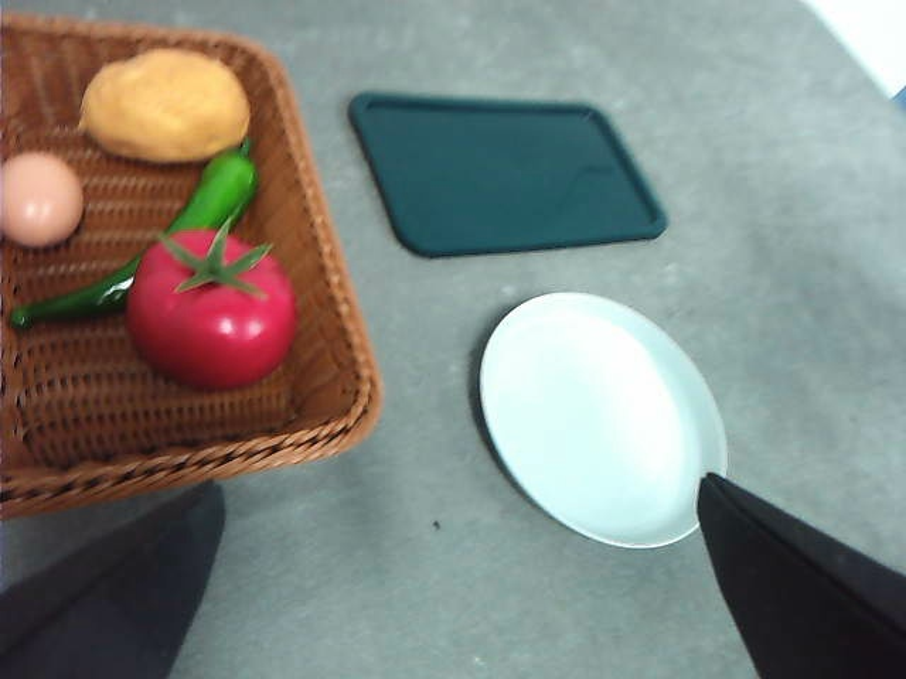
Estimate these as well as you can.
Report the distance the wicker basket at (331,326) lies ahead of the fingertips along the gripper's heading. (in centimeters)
22.8 cm
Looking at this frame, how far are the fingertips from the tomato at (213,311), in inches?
8.6 in
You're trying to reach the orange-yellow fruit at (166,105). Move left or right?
Left
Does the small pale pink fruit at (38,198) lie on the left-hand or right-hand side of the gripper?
Left
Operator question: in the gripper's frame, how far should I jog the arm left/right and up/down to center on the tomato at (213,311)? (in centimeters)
Left: 11.8 cm, down: 2.2 cm
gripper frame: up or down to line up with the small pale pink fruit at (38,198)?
Up
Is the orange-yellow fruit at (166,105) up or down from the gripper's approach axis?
Up
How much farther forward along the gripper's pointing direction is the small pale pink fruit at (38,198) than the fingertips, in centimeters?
23.4 cm
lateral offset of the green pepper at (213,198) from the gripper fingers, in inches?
Left: 5.8 in
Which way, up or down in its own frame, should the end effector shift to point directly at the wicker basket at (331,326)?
Down
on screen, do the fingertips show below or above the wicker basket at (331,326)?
Below
